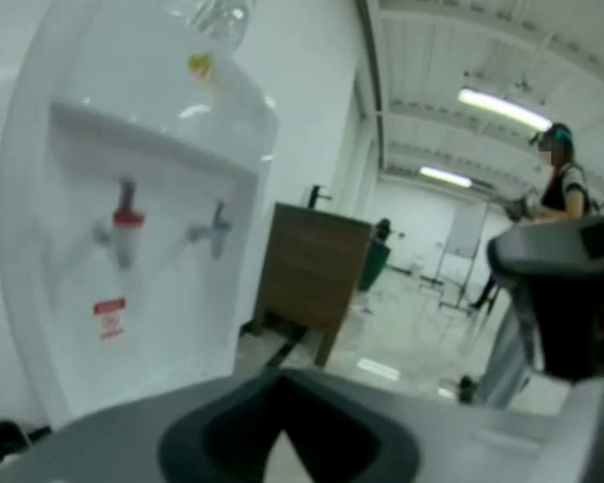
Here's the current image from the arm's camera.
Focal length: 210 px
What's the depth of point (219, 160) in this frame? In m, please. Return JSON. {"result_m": 0.225}
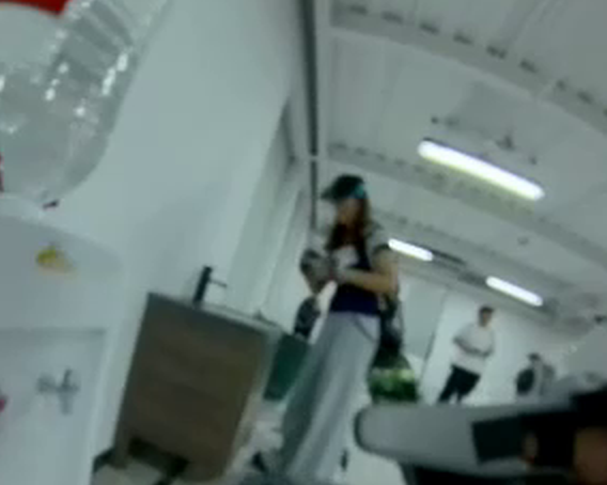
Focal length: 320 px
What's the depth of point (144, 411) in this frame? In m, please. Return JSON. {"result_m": 0.988}
